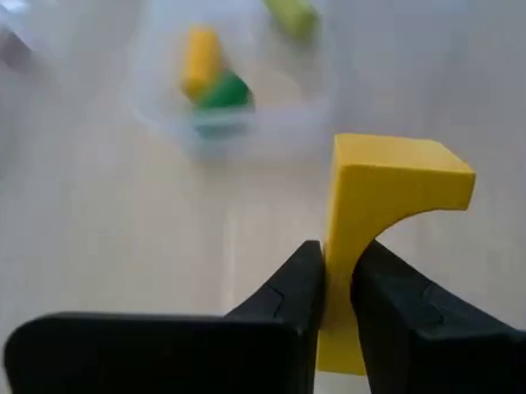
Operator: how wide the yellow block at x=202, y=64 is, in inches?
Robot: Looks like 1.2 inches.
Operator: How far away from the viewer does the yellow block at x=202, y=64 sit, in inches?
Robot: Around 12.6 inches.
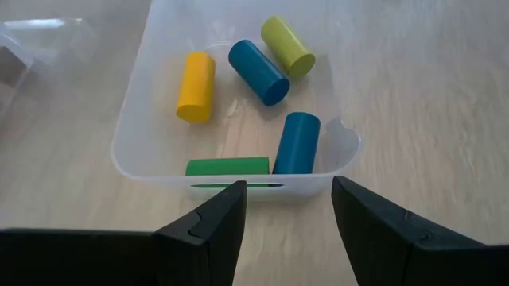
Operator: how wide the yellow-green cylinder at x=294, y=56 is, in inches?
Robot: Looks like 1.0 inches.
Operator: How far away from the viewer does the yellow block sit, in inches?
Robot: Around 8.7 inches.
